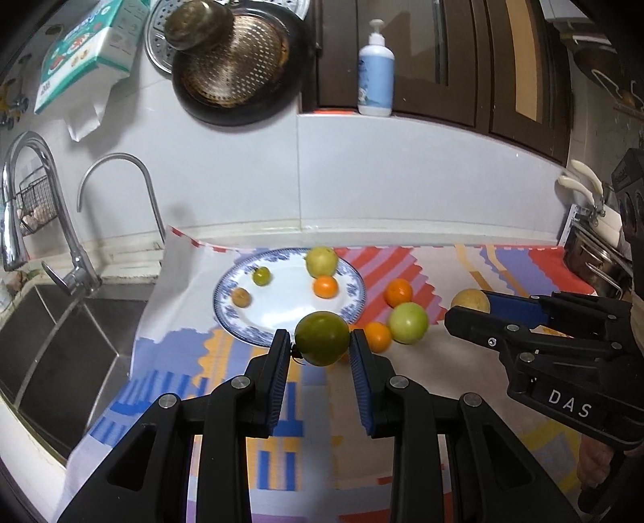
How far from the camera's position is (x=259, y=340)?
10.71 inches

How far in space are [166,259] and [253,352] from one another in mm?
205

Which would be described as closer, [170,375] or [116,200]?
[170,375]

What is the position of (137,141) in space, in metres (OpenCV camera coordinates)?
(-0.335, -0.244, 0.315)

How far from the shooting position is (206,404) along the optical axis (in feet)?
0.23

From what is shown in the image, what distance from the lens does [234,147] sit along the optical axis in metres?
0.35

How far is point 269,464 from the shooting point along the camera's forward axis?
0.543ft

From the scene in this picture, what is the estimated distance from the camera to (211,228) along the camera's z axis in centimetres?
43.4

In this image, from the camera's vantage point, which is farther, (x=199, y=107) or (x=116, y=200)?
(x=116, y=200)

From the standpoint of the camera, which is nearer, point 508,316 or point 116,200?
point 508,316

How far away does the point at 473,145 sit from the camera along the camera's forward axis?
349 millimetres

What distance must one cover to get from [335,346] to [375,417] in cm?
5.4

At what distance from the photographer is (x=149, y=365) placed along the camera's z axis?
0.25 metres

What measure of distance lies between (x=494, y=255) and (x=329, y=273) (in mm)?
379

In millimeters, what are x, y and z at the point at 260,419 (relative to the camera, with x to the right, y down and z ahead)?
(-18, 45, 66)

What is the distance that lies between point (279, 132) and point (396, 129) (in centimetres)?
19.1

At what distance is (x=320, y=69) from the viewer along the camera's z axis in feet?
1.09
